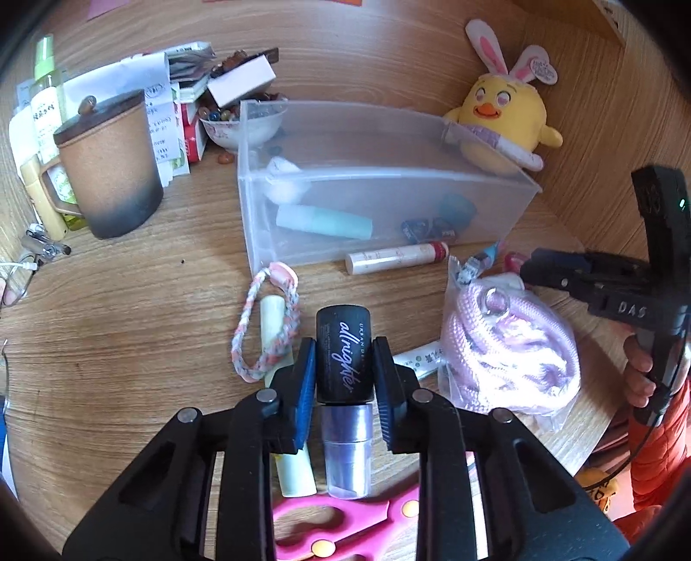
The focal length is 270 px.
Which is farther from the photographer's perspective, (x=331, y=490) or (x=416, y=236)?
(x=416, y=236)

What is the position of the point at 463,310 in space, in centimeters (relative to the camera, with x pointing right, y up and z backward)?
(6.0, -1.6, -12.5)

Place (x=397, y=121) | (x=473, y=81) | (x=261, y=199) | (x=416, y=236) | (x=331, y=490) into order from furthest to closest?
(x=473, y=81) → (x=397, y=121) → (x=416, y=236) → (x=261, y=199) → (x=331, y=490)

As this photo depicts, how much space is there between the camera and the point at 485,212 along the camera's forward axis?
19.7 centimetres

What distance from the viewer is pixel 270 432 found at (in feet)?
0.210

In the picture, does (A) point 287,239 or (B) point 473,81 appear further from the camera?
(B) point 473,81

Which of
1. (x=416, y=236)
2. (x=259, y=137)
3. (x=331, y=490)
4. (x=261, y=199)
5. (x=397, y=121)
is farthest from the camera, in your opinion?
(x=397, y=121)

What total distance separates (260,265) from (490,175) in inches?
10.03

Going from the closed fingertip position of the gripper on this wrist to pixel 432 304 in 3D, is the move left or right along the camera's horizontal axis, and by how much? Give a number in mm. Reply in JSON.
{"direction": "right", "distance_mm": 61}

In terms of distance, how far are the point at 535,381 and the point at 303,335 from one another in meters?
0.145

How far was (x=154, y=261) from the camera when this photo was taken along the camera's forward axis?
164 mm

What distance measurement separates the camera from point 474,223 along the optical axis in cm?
20.7

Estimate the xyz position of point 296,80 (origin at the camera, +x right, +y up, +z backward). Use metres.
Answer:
(-0.068, 0.276, -0.289)

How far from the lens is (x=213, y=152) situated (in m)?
0.277

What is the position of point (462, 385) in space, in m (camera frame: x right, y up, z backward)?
(0.057, -0.052, -0.114)

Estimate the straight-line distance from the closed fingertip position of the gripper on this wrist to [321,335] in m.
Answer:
0.023

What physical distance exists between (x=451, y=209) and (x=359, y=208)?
7.7 cm

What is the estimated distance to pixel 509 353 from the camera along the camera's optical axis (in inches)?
4.89

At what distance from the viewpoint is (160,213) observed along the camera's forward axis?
0.197m

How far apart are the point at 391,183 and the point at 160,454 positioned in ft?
0.521

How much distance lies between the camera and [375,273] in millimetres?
191

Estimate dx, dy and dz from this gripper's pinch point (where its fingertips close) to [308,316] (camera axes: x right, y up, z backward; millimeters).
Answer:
(-22, 12, -28)

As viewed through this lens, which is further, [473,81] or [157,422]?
[473,81]

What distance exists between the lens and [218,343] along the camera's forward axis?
0.137 m

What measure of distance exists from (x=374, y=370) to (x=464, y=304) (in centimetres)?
6.0

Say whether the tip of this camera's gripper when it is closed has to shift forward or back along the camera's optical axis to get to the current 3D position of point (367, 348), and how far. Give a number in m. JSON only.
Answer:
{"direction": "back", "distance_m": 0.021}

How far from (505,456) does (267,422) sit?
0.215ft
